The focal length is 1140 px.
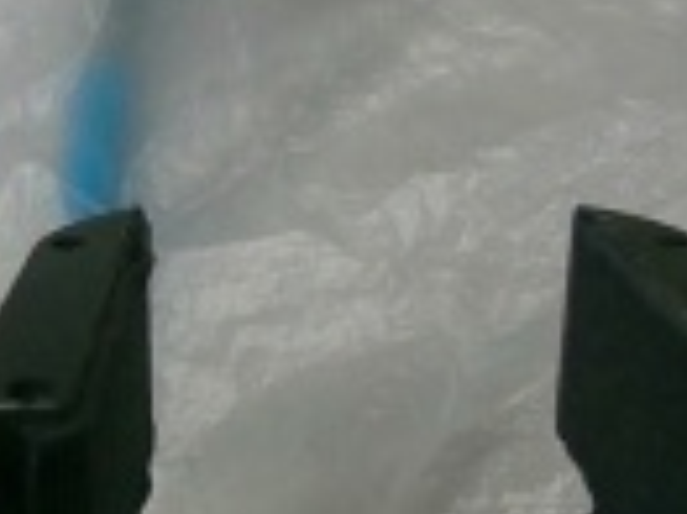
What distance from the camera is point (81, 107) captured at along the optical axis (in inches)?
7.47

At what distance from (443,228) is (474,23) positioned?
4.0 cm

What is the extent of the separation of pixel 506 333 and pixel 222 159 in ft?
0.175

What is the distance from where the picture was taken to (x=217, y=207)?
181 mm

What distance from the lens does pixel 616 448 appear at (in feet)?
0.313

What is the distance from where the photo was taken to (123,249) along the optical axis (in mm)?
99

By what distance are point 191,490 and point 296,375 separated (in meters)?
0.023

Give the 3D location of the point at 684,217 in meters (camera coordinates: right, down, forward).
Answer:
(0.053, -0.006, 0.181)

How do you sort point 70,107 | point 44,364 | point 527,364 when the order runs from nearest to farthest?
point 44,364
point 527,364
point 70,107

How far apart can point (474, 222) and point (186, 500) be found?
6.1cm

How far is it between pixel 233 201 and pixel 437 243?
0.033 metres

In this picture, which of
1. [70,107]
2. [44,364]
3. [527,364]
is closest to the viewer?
[44,364]

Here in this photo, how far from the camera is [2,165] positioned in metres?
0.185

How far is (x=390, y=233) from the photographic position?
0.179 m

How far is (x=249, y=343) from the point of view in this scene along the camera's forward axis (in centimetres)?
17.1

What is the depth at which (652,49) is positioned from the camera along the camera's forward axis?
195 mm

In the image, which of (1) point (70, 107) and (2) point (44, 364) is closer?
(2) point (44, 364)

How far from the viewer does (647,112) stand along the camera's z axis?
0.189 m

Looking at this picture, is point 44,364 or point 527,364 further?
point 527,364

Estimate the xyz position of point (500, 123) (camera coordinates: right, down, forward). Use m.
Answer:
(0.025, -0.022, 0.188)

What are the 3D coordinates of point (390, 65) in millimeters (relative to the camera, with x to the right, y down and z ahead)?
(8, -33, 194)

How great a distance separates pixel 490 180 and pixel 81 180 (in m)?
0.066
